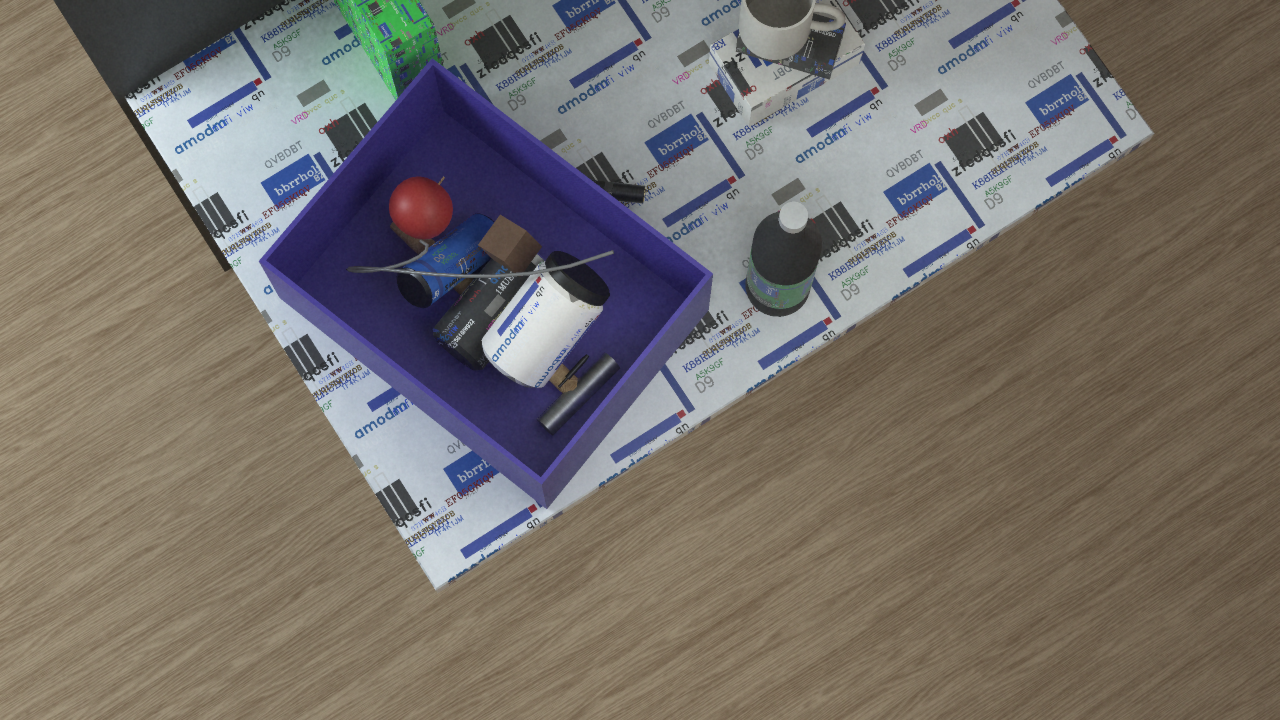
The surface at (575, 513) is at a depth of 373 centimeters.
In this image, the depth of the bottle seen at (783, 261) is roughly 275 centimeters.
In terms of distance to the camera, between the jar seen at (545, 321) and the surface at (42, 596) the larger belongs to the surface at (42, 596).
